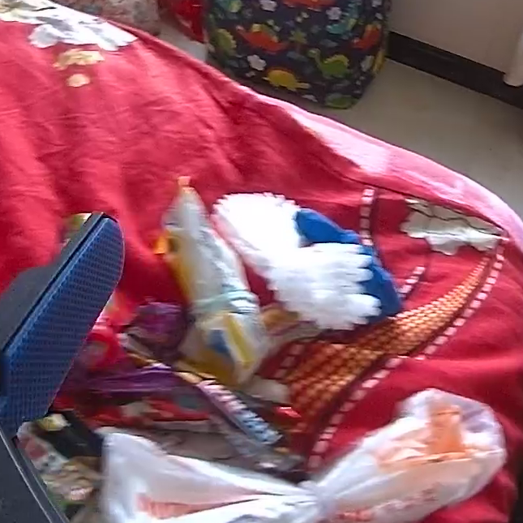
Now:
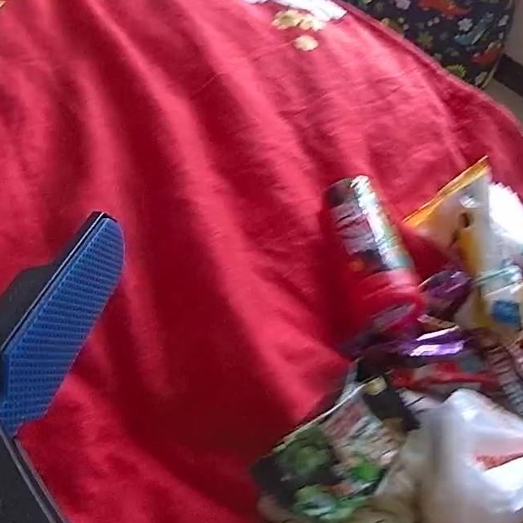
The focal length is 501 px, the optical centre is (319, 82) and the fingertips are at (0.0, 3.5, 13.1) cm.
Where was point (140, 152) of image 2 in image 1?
out of view
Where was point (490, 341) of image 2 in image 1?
[195, 377]
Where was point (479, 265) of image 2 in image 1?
[193, 292]
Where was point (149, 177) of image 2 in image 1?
out of view
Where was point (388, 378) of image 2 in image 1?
[72, 415]
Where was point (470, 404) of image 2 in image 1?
[136, 448]
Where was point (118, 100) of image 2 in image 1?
out of view
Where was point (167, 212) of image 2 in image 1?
out of view
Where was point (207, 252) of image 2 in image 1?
out of view
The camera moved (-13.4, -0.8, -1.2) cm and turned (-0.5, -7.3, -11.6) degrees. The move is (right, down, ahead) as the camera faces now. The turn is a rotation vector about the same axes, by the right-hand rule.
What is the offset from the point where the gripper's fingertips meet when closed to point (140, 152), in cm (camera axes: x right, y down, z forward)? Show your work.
Same point in image 1: out of view, so can't triangulate
Depth ≈ 25.8 cm
Right of the camera ≈ -9.8 cm
Down from the camera ≈ 3.8 cm
Offset = (right, down, depth) - fingertips = (-9.8, 3.8, 25.8) - (0.0, 3.5, 13.1) = (-9.8, 0.3, 12.7) cm
Would the fingertips close on that exact spot? no
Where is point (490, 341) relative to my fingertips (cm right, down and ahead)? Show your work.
Same point in image 1: (195, 377)
Lens distortion: too large to triangulate
Depth ≈ 20.7 cm
Right of the camera ≈ 8.2 cm
Down from the camera ≈ 12.5 cm
Offset = (right, down, depth) - fingertips = (8.2, 12.5, 20.7) - (0.0, 3.5, 13.1) = (8.2, 9.0, 7.6) cm
Would the fingertips close on that exact spot? no
